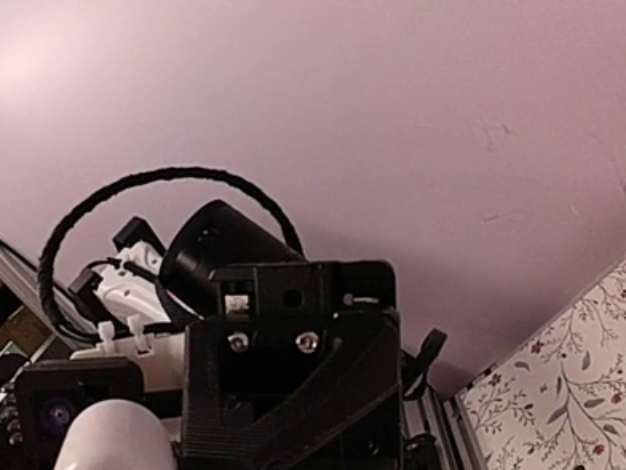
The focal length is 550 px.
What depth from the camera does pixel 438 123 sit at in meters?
0.618

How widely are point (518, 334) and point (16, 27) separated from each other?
0.770 m

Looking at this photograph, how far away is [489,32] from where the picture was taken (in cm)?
58.3

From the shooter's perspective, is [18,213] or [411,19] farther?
[18,213]

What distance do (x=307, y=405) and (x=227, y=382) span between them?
45 millimetres

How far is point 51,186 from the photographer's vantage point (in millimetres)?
648

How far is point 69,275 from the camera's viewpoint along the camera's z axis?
0.678 metres

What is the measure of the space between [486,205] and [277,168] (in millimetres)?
258

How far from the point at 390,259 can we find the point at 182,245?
1.441 ft

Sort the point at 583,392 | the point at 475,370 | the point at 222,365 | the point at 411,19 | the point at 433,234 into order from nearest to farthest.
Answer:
the point at 222,365, the point at 583,392, the point at 411,19, the point at 433,234, the point at 475,370

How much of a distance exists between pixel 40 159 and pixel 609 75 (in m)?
0.726

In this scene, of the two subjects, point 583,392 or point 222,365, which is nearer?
point 222,365

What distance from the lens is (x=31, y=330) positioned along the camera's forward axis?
80.0 cm

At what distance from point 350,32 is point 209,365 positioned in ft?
1.710

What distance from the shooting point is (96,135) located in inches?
24.72

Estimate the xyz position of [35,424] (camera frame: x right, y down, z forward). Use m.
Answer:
(-0.100, 0.067, 0.171)

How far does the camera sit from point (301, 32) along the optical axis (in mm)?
590

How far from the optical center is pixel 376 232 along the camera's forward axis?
0.658m

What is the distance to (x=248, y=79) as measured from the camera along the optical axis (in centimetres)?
60.6

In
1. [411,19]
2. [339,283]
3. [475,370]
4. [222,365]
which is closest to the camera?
[222,365]

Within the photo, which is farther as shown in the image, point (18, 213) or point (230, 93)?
point (18, 213)

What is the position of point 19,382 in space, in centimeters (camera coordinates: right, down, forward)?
(-10.6, 5.3, 17.3)

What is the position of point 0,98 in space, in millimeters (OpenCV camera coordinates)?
(-406, -176, 613)
